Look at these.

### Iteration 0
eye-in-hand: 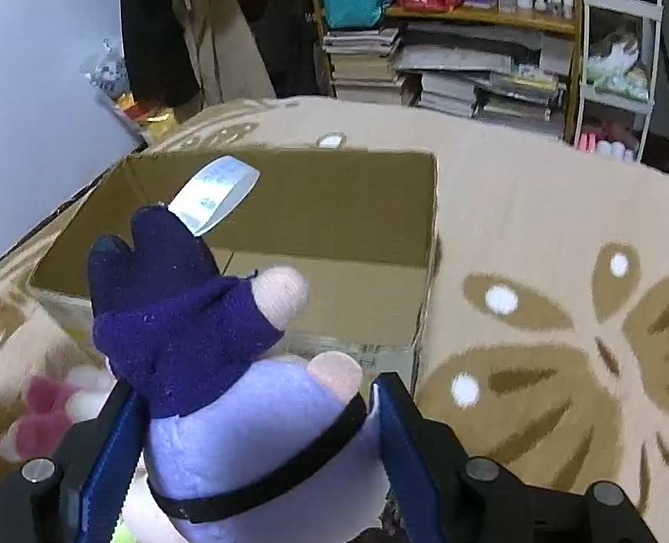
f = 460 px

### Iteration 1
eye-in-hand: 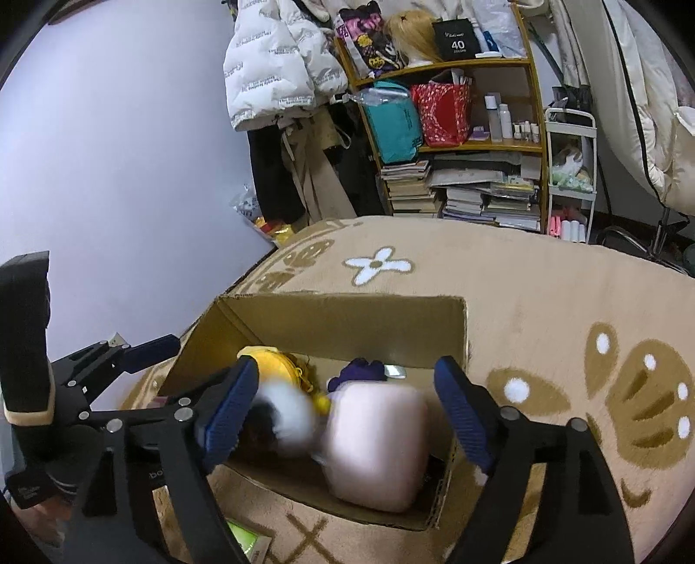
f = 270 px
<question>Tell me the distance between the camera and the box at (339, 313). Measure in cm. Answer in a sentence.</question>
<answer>The distance from the camera to the box at (339, 313) is 21.7 centimeters.</answer>
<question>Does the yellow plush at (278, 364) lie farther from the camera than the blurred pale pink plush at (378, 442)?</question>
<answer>Yes</answer>
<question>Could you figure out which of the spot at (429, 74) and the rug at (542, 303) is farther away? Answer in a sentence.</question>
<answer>Between the spot at (429, 74) and the rug at (542, 303), the object deeper in the scene is the spot at (429, 74).</answer>
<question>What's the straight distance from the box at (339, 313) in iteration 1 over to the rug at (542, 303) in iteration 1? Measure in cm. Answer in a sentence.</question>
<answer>In the real scene, the box at (339, 313) in iteration 1 and the rug at (542, 303) in iteration 1 are separated by 24.3 centimeters, point to point.</answer>
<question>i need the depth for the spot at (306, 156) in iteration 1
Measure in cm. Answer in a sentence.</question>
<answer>Seen from the camera, the spot at (306, 156) in iteration 1 lies at a depth of 100.6 centimeters.</answer>
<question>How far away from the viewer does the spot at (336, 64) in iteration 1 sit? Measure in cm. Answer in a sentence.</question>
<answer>The range from the camera to the spot at (336, 64) in iteration 1 is 72.4 centimeters.</answer>
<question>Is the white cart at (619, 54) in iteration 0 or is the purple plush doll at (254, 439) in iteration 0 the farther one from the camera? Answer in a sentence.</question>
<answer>In terms of distance to the camera, between the white cart at (619, 54) in iteration 0 and the purple plush doll at (254, 439) in iteration 0 the larger belongs to the white cart.</answer>
